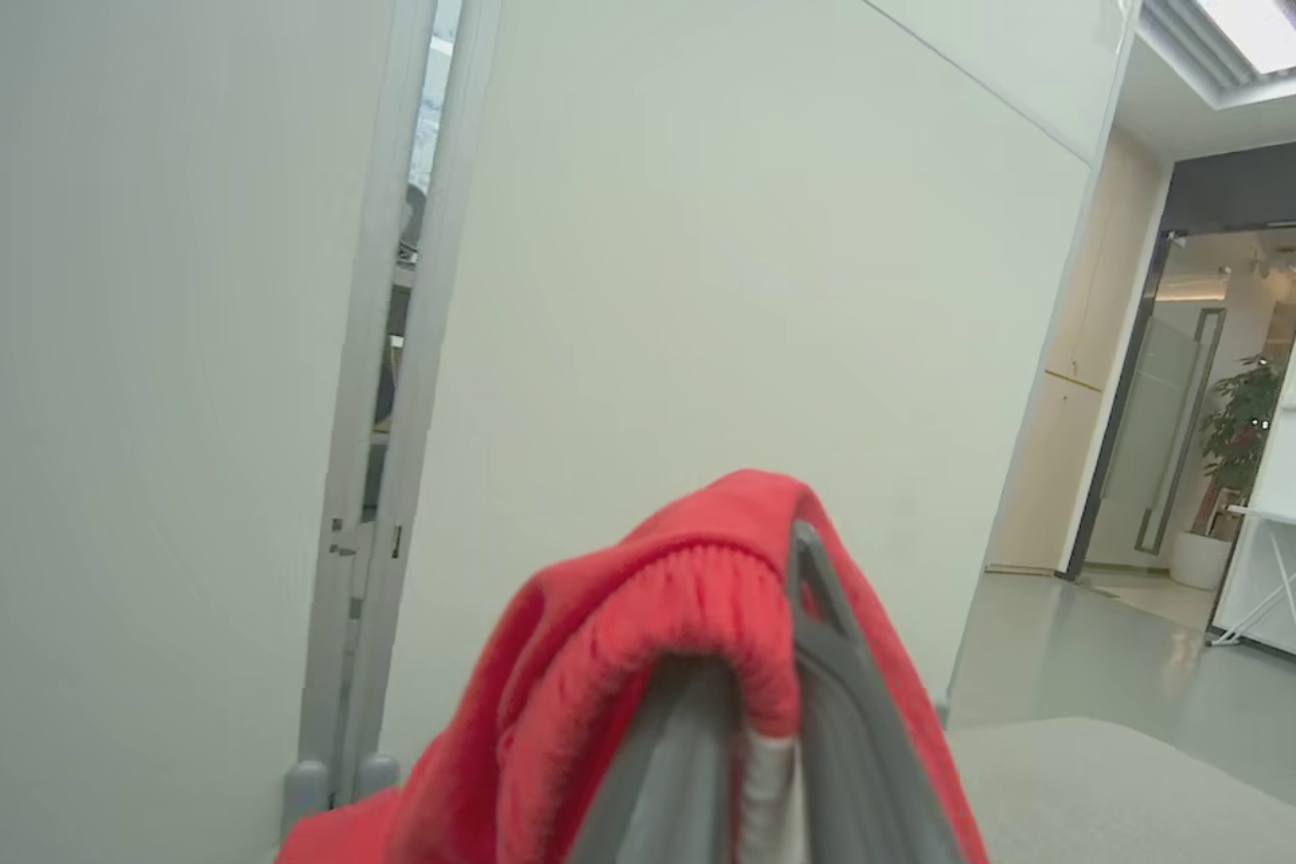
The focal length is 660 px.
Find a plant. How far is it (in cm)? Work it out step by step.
Position in the image: (1237, 427)
Edges: (1205, 534), (1253, 358)
Apparent size = √((1253 - 1205)² + (534 - 358)²) = 182 px
True size ≈ 96.3 cm
Depth = focal length × true size / apparent size = 660 × 96.3 / 182 = 349.2 cm
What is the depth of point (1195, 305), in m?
3.46
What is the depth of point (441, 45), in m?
0.61
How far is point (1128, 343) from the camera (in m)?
3.30
